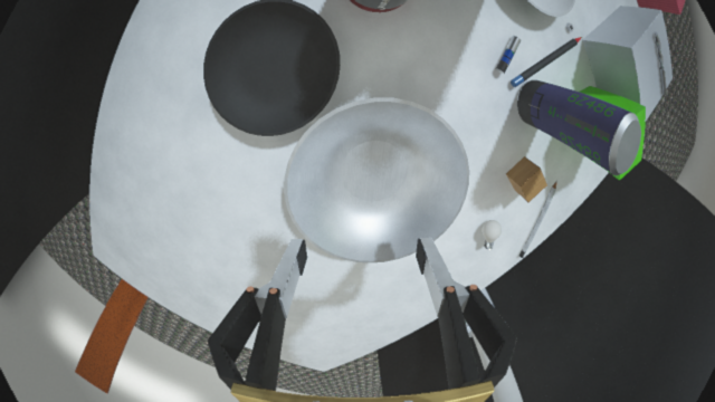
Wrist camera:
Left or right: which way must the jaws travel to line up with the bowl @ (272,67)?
Left.

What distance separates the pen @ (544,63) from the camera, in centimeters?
~17.8 cm.

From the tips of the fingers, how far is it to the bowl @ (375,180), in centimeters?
~8.6 cm.

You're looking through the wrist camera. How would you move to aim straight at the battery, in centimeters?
Right by 14.3 cm / up by 16.9 cm.

